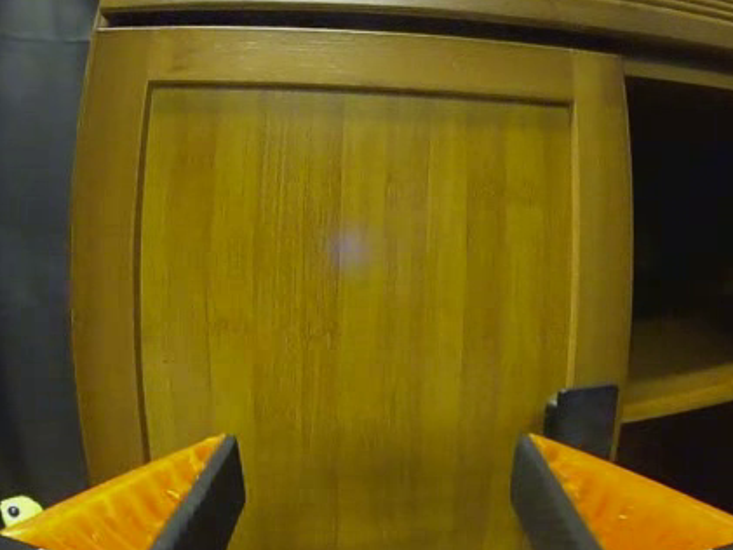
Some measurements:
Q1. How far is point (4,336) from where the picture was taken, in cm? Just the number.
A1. 57.8

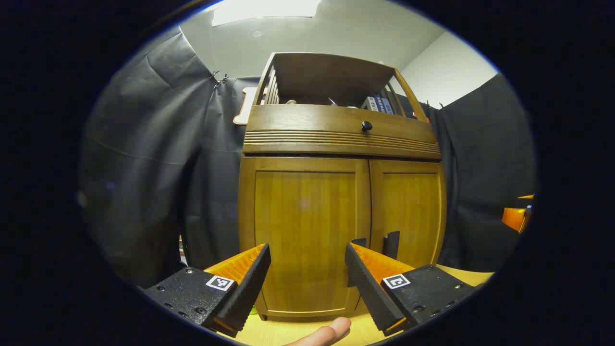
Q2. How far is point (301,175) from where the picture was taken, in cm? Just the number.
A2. 29.3

